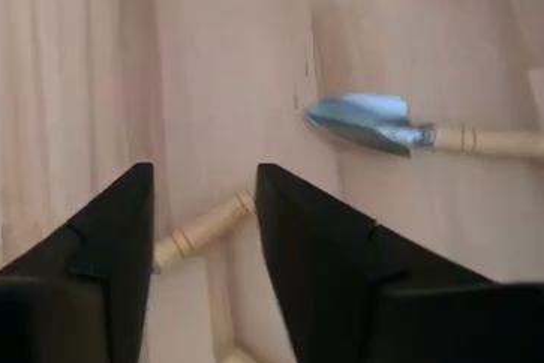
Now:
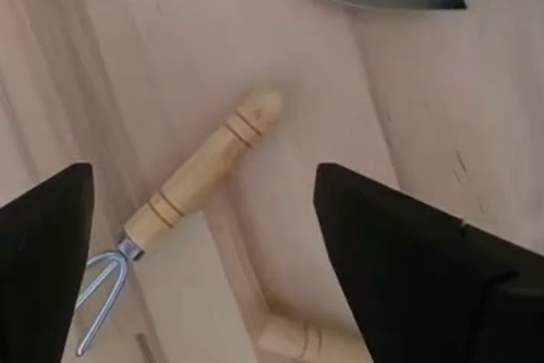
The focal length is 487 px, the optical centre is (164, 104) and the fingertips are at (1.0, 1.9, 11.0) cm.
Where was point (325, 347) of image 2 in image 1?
out of view
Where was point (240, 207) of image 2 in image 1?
[232, 264]
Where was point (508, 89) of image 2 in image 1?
[436, 223]
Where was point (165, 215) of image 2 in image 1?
[182, 247]
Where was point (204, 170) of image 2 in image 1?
[215, 223]
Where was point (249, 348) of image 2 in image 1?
out of view
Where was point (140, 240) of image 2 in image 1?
[160, 262]
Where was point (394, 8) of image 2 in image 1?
[362, 145]
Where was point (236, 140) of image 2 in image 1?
[241, 207]
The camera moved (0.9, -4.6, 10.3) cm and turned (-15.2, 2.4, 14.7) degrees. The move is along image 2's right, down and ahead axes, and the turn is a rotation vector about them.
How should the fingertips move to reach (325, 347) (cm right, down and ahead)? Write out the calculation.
In image 1: out of view, so can't triangulate
Depth ≈ 23.0 cm
Right of the camera ≈ 7.7 cm
Down from the camera ≈ 11.6 cm
Offset = (right, down, depth) − fingertips = (7.7, 11.6, 23.0) − (1.0, 1.9, 11.0) = (6.7, 9.7, 12.0) cm
Would closing now pinch that exact spot? no
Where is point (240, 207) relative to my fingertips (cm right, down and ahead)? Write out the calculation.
In image 1: (232, 264)
Lens distortion: small
Corrected for the turn = (232, 264) rotated by (15.2, -2.4, -14.7) degrees = (229, 112)
Shift in y = 112 − 207 = -95 px
Pixels from centre = 112 − 104 = 8 px
Depth = (focal length × move down − pixels from centre × move ahead) / shift = (487 × (-4.6) − 8 × 10.3) / (-95) = (-2240.2 − 82.4) / (-95) = -2322.6 / (-95) = 24.4 cm
Right of the camera = (x − centre x) × depth / focal length = (240 − 164) × 24.4 / 487 = 3.8 cm
Down from the camera = (y − centre y) × depth / focal length = (207 − 104) × 24.4 / 487 = 5.2 cm
Offset = (right, down, depth) − fingertips = (3.8, 5.2, 24.4) − (1.0, 1.9, 11.0) = (2.8, 3.3, 13.4) cm
Would closing now pinch that exact spot? no
